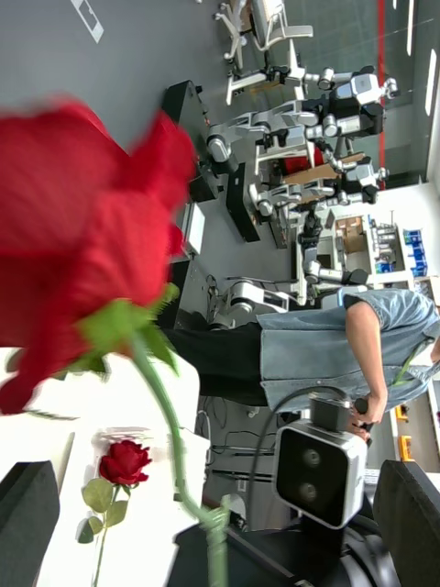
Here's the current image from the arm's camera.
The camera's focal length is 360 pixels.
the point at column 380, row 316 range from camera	107.6 cm
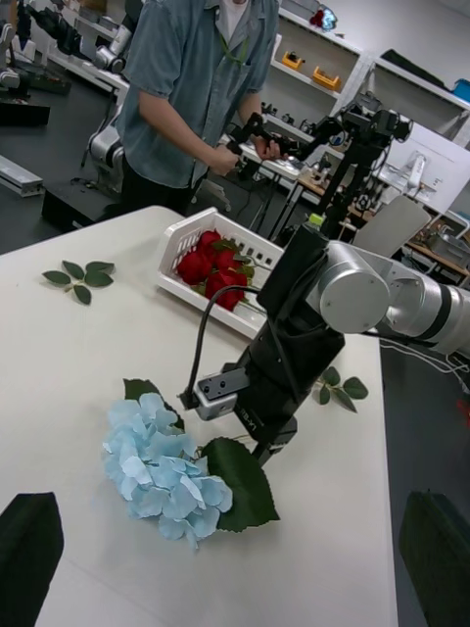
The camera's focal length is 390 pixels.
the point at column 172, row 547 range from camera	38.5 cm
